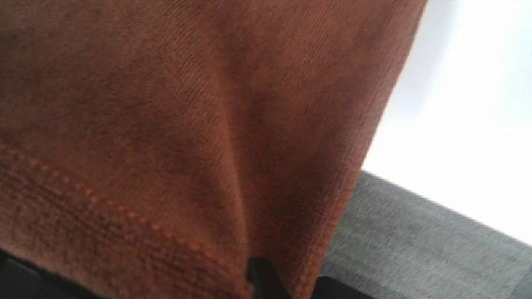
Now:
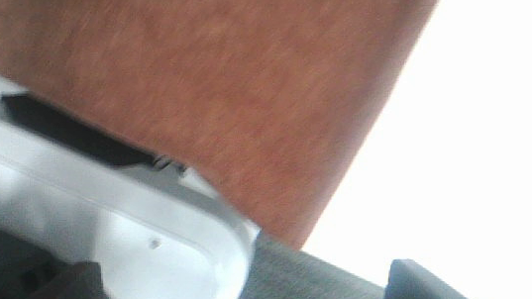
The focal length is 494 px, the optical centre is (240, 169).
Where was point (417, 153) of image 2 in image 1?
[491, 38]
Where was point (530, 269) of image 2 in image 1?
out of view
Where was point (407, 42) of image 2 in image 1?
out of view
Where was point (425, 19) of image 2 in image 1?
out of view
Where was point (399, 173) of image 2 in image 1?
[469, 63]
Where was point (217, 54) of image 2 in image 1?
out of view
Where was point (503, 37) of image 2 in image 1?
out of view
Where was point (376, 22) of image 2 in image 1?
out of view
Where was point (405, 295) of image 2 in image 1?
on the gripper
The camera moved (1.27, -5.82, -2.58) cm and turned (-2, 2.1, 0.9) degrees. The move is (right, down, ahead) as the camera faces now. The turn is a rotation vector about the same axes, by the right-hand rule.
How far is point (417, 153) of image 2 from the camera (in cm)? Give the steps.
In image 1: (491, 38)
Lens distortion: small
With the camera's turn undone = (491, 38) rotated by (2, -2.1, -0.9) degrees = (469, 18)
Shift in y = 18 - 153 = -135 px
Pixels from centre = 18 - 169 = -151 px
Depth = (focal length * move down - pixels from centre * move ahead) / shift = (494 * (-5.82) - (-151) * (-2.58)) / (-135) = (-2875.08 - 389.58) / (-135) = -3264.66 / (-135) = 24.2 cm
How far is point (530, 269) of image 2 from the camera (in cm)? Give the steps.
In image 1: out of view, so can't triangulate
Depth by eye ~ 25.6 cm
